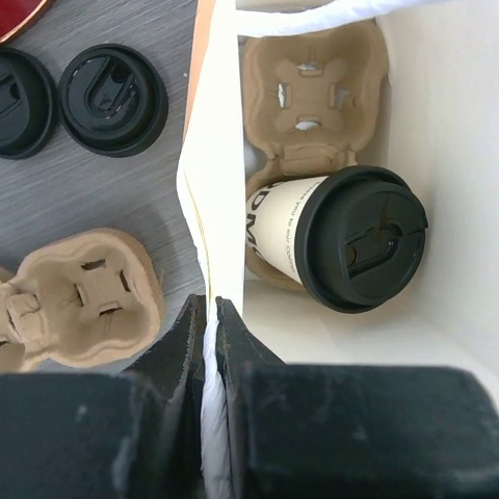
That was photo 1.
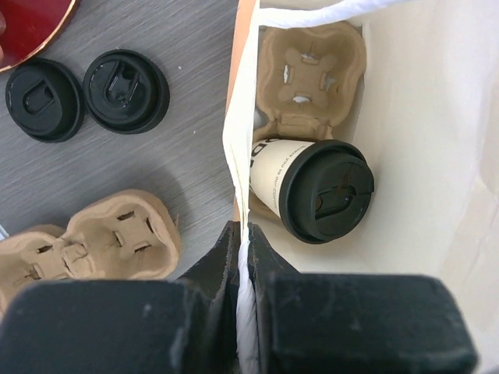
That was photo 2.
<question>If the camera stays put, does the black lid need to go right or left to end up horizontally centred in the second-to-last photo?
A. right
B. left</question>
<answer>A. right</answer>
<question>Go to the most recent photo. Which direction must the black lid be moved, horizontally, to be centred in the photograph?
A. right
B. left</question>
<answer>A. right</answer>
